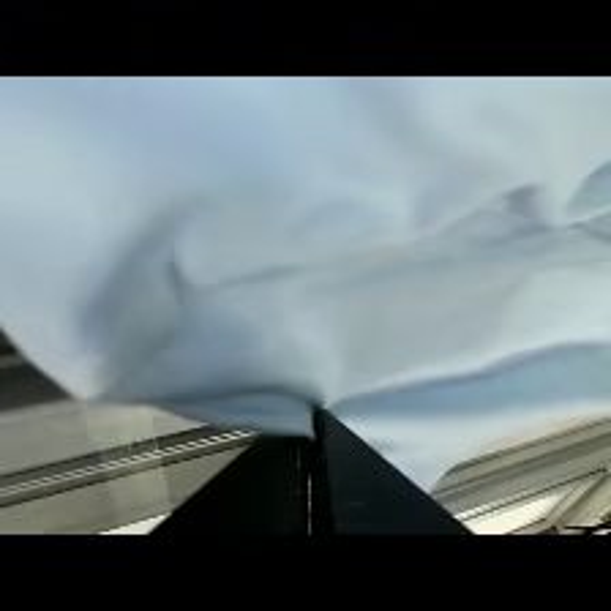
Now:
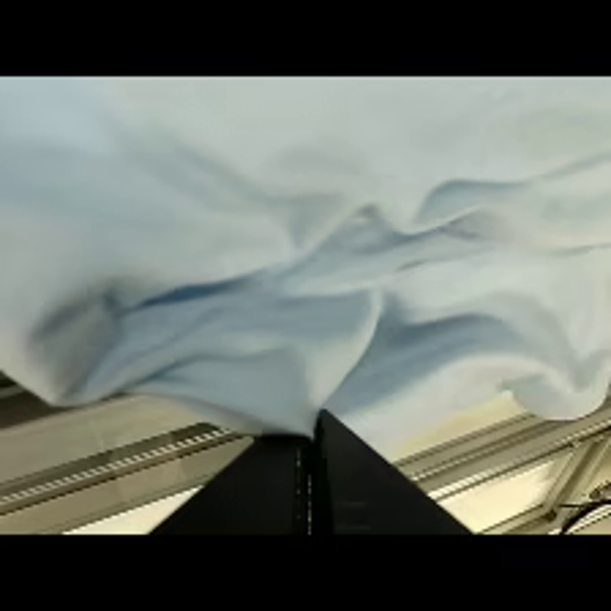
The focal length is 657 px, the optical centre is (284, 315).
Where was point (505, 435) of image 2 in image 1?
[528, 459]
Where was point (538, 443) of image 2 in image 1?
[559, 471]
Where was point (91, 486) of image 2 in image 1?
[87, 486]
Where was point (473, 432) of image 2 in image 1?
[496, 453]
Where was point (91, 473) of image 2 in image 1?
[90, 471]
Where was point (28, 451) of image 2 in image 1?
[21, 443]
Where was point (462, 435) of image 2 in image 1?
[485, 455]
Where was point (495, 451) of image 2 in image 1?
[515, 475]
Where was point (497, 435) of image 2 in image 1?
[520, 458]
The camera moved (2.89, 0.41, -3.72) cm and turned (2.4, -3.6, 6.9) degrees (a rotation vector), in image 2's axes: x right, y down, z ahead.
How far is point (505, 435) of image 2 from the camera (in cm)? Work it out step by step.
Match in image 1: (528, 459)
Lens distortion: small
With the camera's turn undone = (528, 459) rotated by (-2.4, 3.6, -6.9) degrees = (597, 458)
Shift in x = 597 - 505 = 92 px
Pixels from centre = 597 - 284 = 313 px
Depth = (focal length * move right - pixels from centre * move ahead) / shift = (657 * 2.89 - 313 * (-3.72)) / 92 = (1898.73 - (-1164.36)) / 92 = 3063.09 / 92 = 33.3 cm
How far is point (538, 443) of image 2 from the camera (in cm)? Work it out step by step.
Match in image 1: (559, 471)
Lens distortion: small
With the camera's turn undone = (559, 471) rotated by (-2.4, 3.6, -6.9) degrees = (631, 467)
Shift in x = 631 - 538 = 93 px
Pixels from centre = 631 - 284 = 347 px
Depth = (focal length * move right - pixels from centre * move ahead) / shift = (657 * 2.89 - 347 * (-3.72)) / 93 = (1898.73 - (-1290.84)) / 93 = 3189.57 / 93 = 34.3 cm
